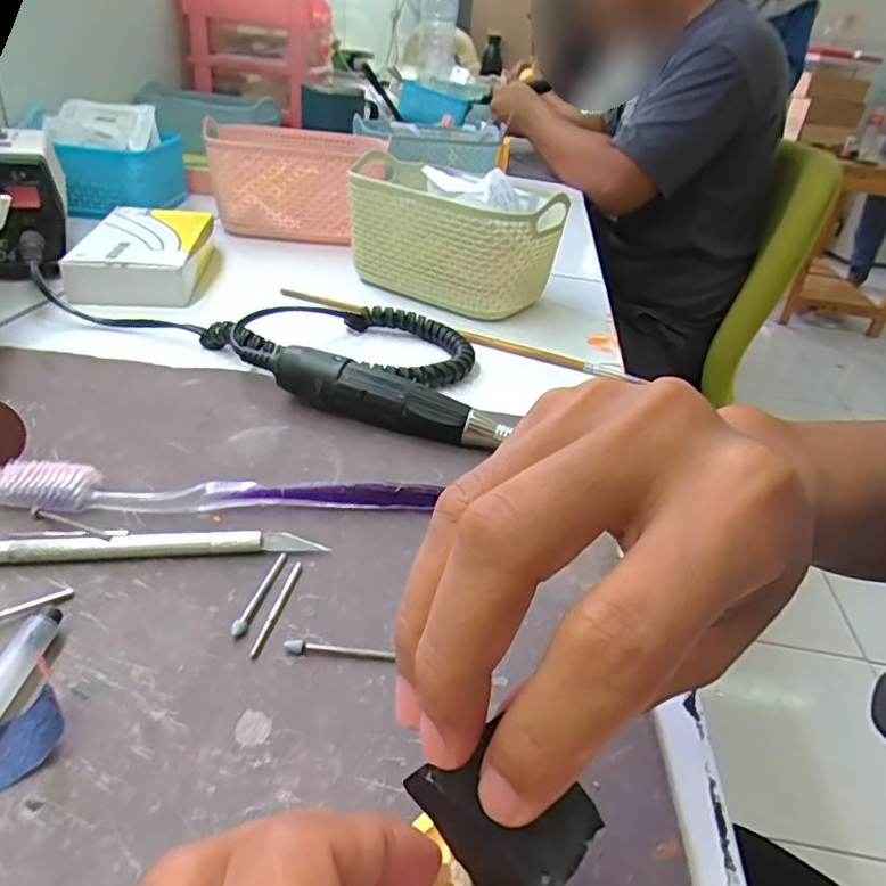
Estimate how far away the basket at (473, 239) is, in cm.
52.3
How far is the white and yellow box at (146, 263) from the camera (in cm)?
49.6
